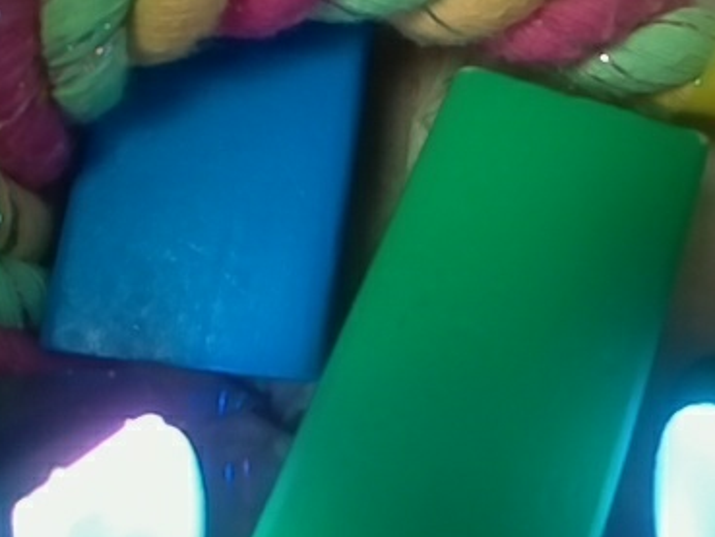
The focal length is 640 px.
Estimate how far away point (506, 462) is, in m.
0.07
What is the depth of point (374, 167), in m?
0.09
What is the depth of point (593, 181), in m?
0.07
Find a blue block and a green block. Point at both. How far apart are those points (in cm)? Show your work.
Blue block: pixel (200, 235), depth ≈ 7.4 cm
Green block: pixel (438, 510), depth ≈ 6.5 cm
Offset in the image plane ≈ 3.9 cm
Depth offset = 7.4 − 6.5 = 0.9 cm
Total distance = √(offset in the image plane² + depth offset²) = √(3.9² + 0.9²) = 4.0 cm
